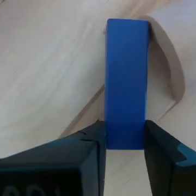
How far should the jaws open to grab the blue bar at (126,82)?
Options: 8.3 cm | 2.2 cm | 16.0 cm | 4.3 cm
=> 2.2 cm
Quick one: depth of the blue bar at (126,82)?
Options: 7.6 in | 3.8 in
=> 3.8 in
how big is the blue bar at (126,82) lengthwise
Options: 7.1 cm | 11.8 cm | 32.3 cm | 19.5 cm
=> 7.1 cm
